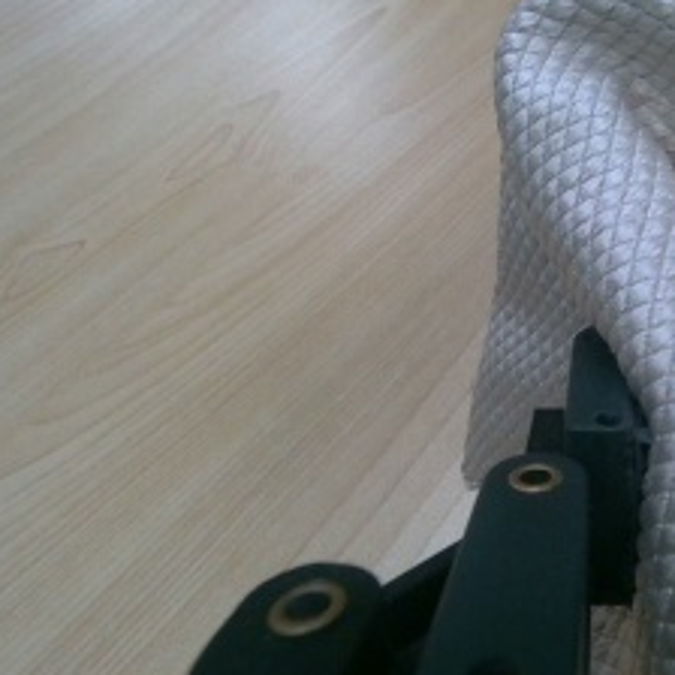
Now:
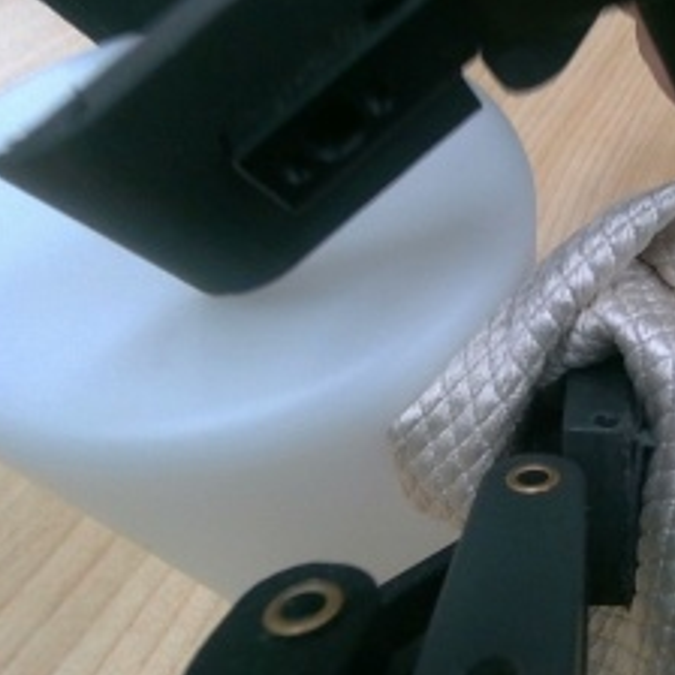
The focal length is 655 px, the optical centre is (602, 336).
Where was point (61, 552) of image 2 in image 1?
[467, 354]
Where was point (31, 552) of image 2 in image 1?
[447, 351]
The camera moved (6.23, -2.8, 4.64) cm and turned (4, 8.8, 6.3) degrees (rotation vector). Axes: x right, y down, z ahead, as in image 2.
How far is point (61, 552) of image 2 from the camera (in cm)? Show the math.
Same point in image 1: (467, 354)
Lens distortion: too large to triangulate
Estimated depth ≈ 16.9 cm
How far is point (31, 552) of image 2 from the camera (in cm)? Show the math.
Same point in image 1: (447, 351)
Lens distortion: too large to triangulate
Estimated depth ≈ 16.8 cm
